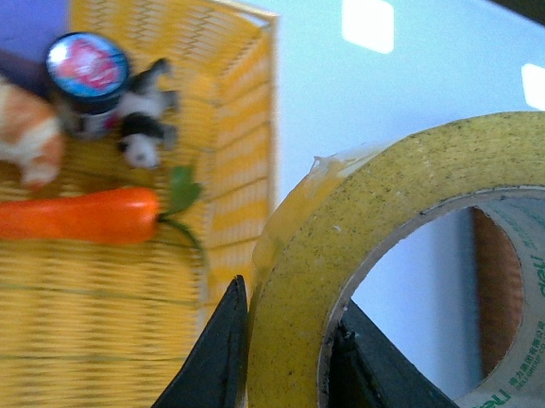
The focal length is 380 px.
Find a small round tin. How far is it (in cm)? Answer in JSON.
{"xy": [87, 66], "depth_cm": 22.0}
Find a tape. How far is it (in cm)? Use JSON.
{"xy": [357, 205], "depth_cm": 7.4}
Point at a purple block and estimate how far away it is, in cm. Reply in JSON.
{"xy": [3, 24], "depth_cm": 22.3}
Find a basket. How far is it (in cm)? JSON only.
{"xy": [68, 333], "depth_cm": 25.9}
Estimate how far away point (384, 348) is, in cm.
7.2
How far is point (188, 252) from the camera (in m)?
0.301
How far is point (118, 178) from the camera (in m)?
0.290
